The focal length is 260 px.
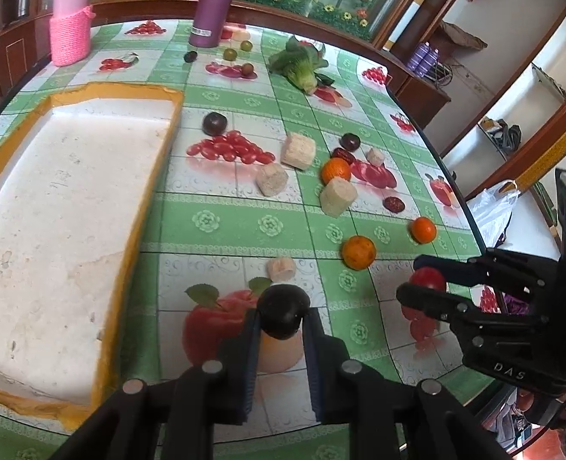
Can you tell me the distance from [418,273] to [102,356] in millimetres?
204

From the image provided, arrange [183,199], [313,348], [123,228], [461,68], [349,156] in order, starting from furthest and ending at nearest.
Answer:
[461,68], [349,156], [183,199], [123,228], [313,348]

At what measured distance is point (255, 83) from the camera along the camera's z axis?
0.375 meters

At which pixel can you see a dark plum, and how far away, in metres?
(284, 310), 0.112 metres

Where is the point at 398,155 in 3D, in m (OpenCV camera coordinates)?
(0.200, -0.131, 0.415)

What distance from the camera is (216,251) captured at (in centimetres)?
20.5

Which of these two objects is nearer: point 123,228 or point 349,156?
point 123,228

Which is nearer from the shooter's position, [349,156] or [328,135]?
[349,156]

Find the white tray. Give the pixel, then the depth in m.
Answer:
(69, 192), 0.178 m

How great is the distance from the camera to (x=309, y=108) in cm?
38.4

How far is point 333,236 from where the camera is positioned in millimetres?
259

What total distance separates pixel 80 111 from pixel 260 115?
0.769 ft

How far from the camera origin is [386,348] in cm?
21.2

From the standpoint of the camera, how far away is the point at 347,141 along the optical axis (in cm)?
34.4

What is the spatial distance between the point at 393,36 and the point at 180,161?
168.1cm

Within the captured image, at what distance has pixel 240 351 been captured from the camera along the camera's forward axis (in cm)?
8.6

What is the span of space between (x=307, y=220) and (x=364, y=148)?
7.71 inches

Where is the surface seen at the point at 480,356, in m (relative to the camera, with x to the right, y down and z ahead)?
(0.103, 0.063, 0.096)

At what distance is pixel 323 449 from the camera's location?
0.145m
